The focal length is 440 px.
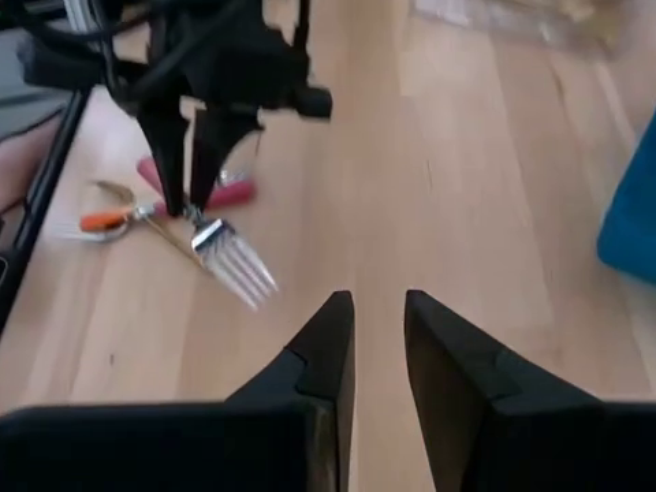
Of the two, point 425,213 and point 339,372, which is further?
point 425,213

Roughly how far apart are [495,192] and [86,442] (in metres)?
0.37

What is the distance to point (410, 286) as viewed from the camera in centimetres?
34.0

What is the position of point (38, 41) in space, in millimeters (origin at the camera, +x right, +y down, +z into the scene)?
(-132, -93, 201)

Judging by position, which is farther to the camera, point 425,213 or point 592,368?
point 425,213

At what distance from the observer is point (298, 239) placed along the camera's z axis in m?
0.38

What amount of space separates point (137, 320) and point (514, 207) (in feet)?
1.07

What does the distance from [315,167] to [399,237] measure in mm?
110

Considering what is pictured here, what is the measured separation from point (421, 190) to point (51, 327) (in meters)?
0.35

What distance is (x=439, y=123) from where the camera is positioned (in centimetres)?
40.8

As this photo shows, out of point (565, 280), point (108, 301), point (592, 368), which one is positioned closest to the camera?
point (592, 368)

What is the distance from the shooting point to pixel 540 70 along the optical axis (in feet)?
1.35

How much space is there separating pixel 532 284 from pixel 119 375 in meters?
0.33

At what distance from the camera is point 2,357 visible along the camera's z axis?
0.39 metres

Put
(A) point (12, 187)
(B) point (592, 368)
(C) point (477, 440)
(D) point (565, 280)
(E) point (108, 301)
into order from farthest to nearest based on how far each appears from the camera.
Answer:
(A) point (12, 187)
(E) point (108, 301)
(D) point (565, 280)
(B) point (592, 368)
(C) point (477, 440)

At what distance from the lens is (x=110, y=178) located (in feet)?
1.52

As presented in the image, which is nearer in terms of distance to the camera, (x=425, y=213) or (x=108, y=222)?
(x=425, y=213)

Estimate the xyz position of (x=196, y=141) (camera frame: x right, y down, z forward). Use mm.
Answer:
(-86, -68, 289)

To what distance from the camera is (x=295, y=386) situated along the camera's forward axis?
62 mm

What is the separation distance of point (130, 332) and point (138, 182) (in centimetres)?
16.2

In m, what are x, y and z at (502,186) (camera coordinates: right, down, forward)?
(0.144, -0.049, 0.364)

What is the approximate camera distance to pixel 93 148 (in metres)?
0.49

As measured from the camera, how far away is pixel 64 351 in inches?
14.86
